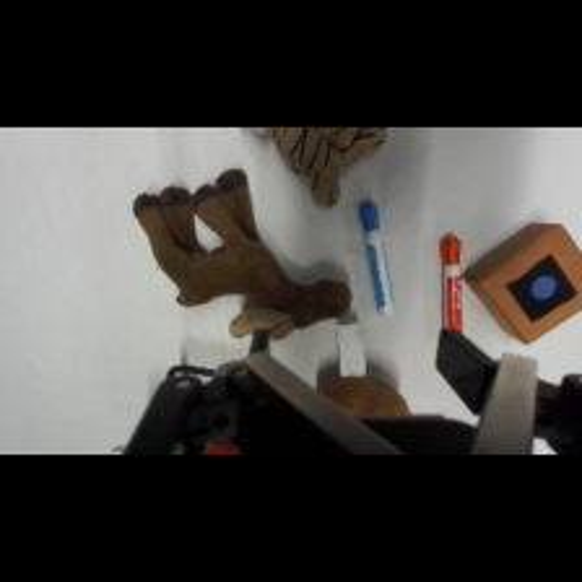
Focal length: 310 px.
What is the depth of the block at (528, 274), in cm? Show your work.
Actual span: about 9.4 cm
Endpoints: (505, 241), (563, 321)
Span in pixels = sqrt((563 - 505)^2 + (321 - 241)^2) = 99 px
Distance from the camera = focal length * actual span / span in pixels = 310 * 9.4 / 99 = 29.4 cm
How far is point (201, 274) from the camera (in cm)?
31.1
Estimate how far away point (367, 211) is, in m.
0.318
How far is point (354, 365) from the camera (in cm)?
33.3
